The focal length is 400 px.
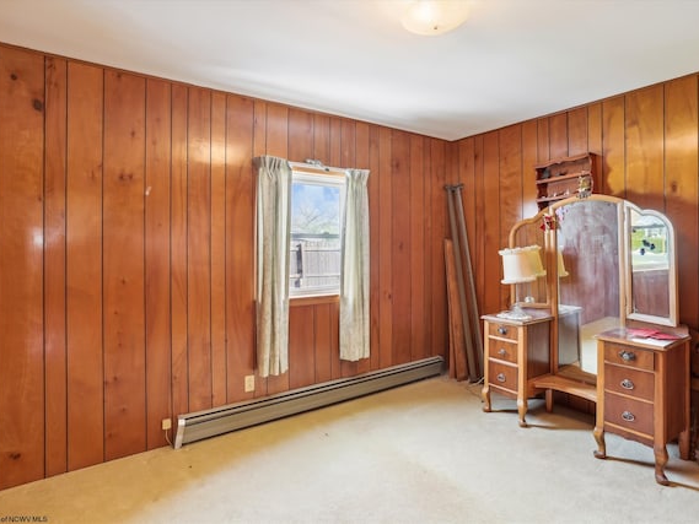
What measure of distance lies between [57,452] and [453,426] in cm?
248

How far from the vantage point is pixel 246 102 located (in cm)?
291

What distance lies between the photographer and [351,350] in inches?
132

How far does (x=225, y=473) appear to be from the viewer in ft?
7.54

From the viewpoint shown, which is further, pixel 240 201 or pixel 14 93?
pixel 240 201

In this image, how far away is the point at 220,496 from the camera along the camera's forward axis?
2.09m

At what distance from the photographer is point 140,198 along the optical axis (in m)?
2.55

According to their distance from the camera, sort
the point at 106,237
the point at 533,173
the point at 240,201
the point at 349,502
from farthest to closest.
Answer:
the point at 533,173 → the point at 240,201 → the point at 106,237 → the point at 349,502

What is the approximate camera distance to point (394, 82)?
2.66 m

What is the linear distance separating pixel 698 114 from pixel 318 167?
2578mm

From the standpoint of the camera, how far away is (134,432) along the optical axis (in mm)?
2525

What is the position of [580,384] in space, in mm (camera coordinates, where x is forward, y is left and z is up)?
(2855, -1683, -894)

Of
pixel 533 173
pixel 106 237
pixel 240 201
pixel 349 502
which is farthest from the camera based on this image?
pixel 533 173

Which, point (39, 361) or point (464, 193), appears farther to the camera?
point (464, 193)

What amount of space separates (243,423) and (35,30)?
2.59 m

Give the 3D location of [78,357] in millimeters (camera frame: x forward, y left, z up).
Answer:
(2361, 1584, -560)

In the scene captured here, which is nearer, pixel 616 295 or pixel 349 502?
pixel 349 502

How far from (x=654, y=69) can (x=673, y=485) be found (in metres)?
2.44

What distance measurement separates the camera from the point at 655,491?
6.76ft

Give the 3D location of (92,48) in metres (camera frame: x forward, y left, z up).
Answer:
(2.22, 1.41, 1.18)

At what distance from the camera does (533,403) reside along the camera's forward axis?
128 inches

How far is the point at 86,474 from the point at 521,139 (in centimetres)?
399

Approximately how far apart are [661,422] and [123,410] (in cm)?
314
